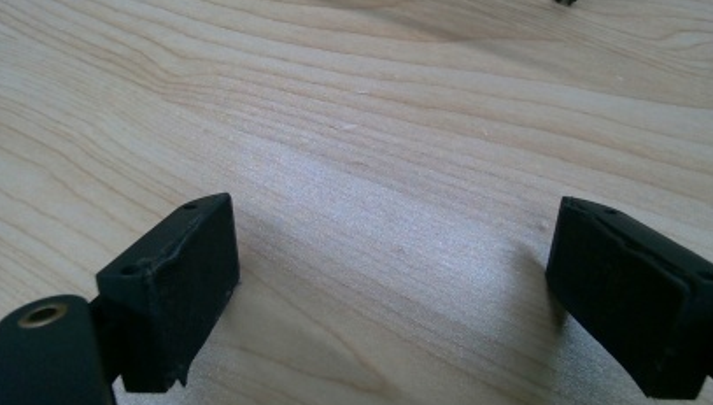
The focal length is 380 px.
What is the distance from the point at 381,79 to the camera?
0.131 meters

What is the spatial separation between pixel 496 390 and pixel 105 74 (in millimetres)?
157

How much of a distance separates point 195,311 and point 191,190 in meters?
0.051

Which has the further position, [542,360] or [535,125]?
[535,125]

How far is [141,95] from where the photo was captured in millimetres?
129

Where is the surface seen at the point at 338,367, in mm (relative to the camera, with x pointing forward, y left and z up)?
(91, 4, -39)

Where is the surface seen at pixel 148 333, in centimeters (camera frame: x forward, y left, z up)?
(6.2, 3.4, -2.1)

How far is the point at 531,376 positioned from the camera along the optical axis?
0.293ft

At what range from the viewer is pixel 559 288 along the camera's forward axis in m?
0.094

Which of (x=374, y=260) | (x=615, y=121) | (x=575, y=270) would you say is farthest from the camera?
(x=615, y=121)

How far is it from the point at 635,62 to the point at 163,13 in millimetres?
177

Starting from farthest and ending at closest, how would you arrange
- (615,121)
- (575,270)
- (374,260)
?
(615,121), (374,260), (575,270)

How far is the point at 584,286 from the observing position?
77mm

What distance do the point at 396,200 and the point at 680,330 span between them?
68mm

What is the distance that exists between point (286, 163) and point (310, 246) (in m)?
0.028

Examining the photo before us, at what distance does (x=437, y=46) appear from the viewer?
0.138m

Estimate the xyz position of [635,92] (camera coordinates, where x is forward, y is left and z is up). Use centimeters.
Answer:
(12.8, -9.5, 3.8)

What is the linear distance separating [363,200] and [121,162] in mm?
75

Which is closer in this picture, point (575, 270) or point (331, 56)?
point (575, 270)

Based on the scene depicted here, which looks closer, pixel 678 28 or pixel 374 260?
pixel 374 260

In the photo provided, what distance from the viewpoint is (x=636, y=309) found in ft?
0.213

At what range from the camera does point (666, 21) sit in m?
0.144

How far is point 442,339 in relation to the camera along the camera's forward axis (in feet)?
0.306
